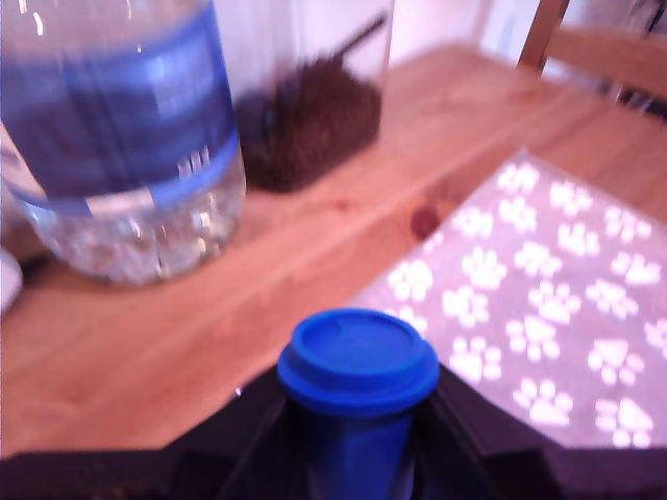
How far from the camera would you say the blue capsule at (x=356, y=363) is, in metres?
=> approx. 0.094 meters
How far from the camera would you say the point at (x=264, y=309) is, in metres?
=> approx. 0.323 meters
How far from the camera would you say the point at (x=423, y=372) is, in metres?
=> approx. 0.096 meters
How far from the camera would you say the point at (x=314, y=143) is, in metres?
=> approx. 0.400 meters
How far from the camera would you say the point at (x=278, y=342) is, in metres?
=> approx. 0.305 meters
